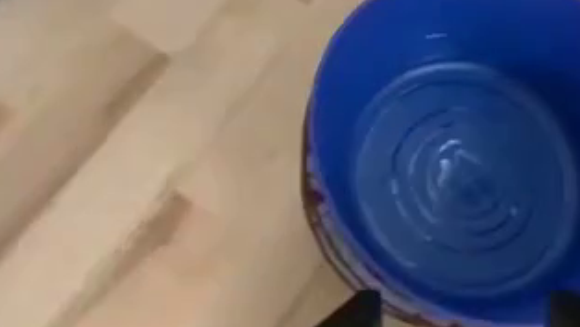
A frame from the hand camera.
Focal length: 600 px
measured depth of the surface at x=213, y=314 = 12 inches
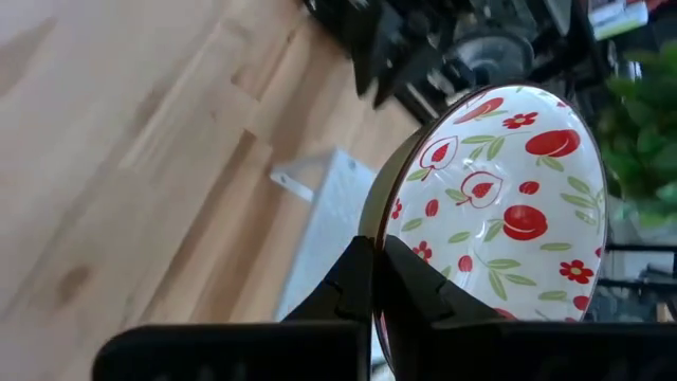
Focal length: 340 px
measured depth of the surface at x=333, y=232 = 13 inches
